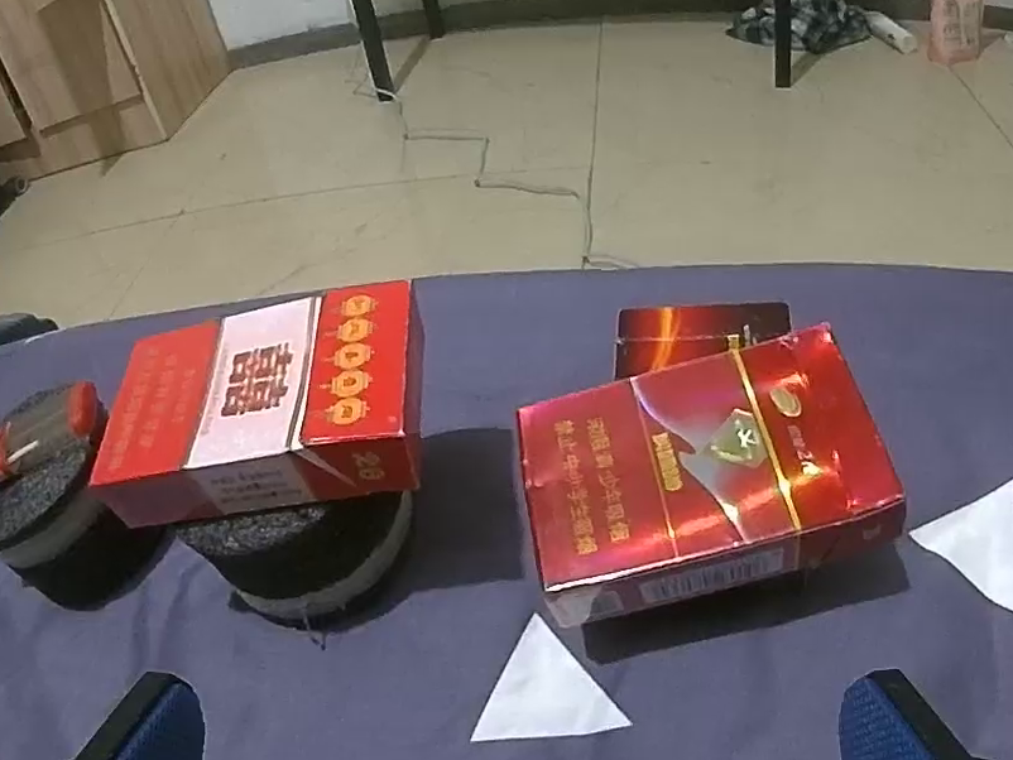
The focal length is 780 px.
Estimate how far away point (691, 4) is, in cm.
158.6
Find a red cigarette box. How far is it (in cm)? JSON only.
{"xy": [289, 403], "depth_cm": 17.7}
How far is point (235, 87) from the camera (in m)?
1.762
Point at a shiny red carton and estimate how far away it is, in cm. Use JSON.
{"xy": [738, 465], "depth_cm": 16.9}
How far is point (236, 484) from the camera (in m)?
0.176
